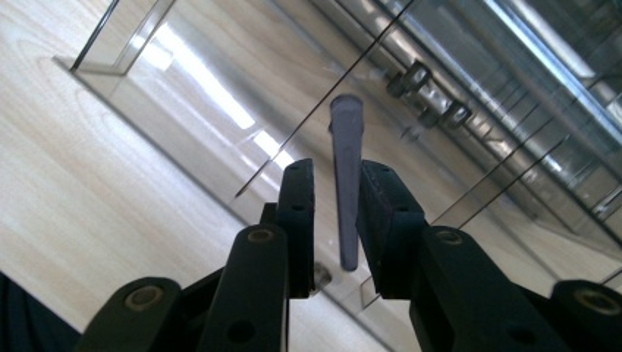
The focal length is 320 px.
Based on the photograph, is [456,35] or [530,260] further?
[530,260]

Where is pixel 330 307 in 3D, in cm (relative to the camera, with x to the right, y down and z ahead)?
(1.4, 9.2, 22.2)

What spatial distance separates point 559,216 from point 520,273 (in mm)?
45

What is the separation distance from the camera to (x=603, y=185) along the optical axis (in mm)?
200

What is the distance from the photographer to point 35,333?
27.2 centimetres

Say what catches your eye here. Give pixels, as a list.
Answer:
- grey tapered stick [348,147]

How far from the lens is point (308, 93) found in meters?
0.198

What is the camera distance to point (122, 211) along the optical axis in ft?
0.702

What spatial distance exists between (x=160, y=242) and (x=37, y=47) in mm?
144

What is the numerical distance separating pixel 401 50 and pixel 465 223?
118mm

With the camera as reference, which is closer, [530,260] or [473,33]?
[473,33]

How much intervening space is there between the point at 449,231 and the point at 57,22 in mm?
248

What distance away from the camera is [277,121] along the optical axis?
0.660ft

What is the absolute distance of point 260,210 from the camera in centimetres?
21.2

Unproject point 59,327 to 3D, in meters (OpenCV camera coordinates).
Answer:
(-0.212, 0.128, 0.267)

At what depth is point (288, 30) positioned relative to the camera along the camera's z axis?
0.630 ft

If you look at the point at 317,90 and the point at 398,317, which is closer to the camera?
the point at 317,90

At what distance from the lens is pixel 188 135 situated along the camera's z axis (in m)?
0.205
